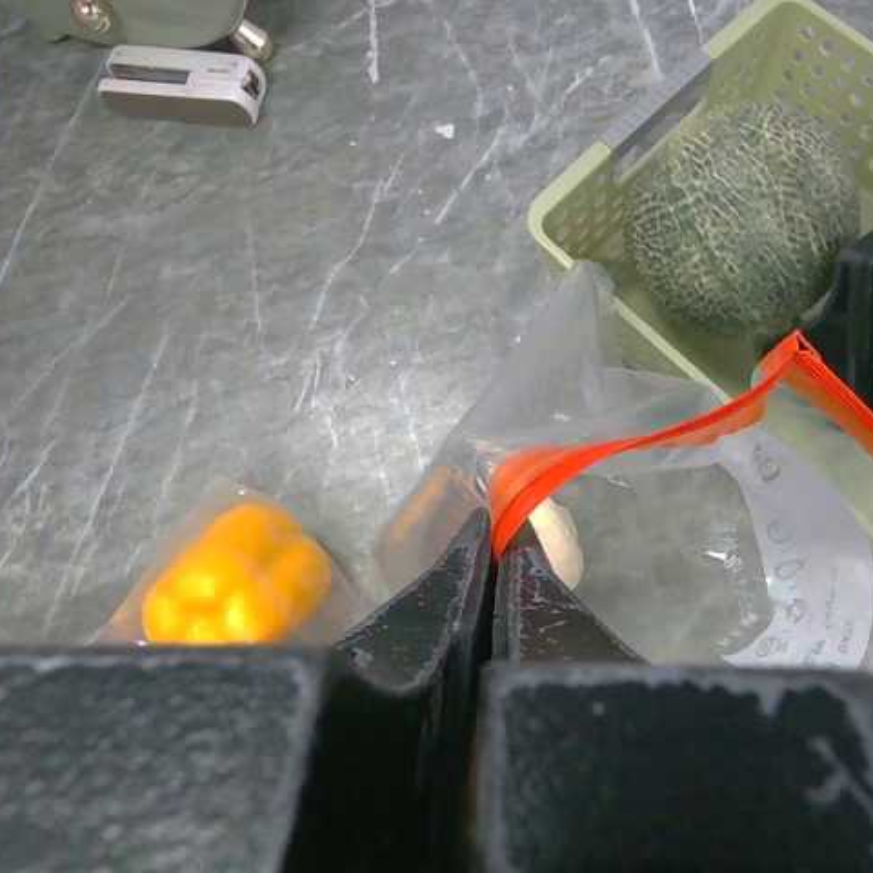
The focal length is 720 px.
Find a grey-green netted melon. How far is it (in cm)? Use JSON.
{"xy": [742, 210], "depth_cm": 31.9}
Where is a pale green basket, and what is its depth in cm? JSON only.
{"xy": [786, 50], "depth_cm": 40.7}
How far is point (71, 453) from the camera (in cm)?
43.0
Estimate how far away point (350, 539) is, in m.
0.410
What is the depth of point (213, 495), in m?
0.420
